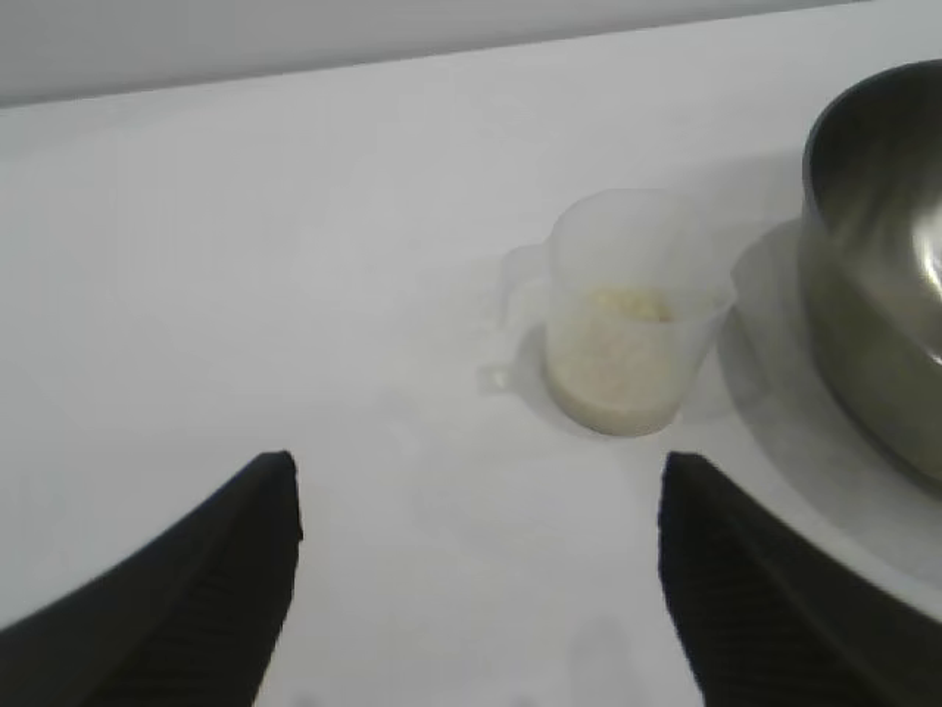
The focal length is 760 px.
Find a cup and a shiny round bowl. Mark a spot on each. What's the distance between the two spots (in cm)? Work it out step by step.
Cup: at (642, 295), depth ≈ 33.5 cm
Shiny round bowl: at (872, 242), depth ≈ 35.8 cm
Gap across the image ≈ 11.5 cm
Depth gap = 35.8 - 33.5 = 2.3 cm
Total distance = √(gap across the image² + depth gap²) = √(11.5² + 2.3²) = 11.7 cm
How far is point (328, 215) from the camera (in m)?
0.391
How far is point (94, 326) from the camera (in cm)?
33.9
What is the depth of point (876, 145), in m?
0.337
